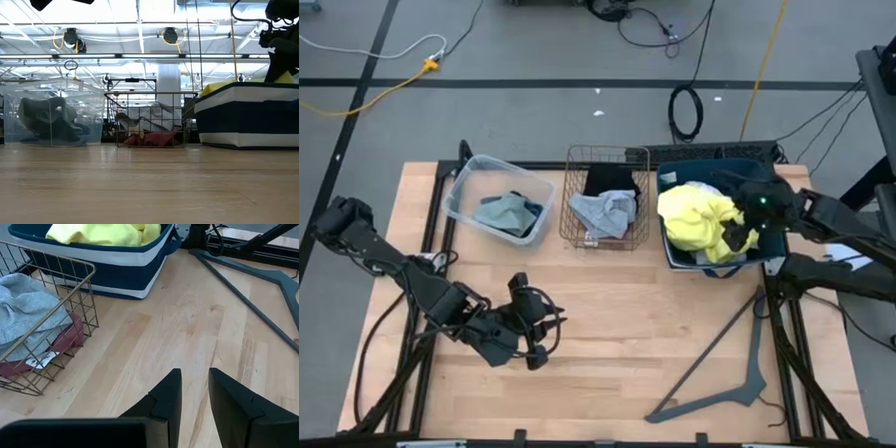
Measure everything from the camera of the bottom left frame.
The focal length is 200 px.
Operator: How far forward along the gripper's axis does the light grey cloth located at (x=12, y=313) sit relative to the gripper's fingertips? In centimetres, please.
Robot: Approx. 19.3cm
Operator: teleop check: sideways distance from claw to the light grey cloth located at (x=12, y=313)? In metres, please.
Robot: Left: 0.248m
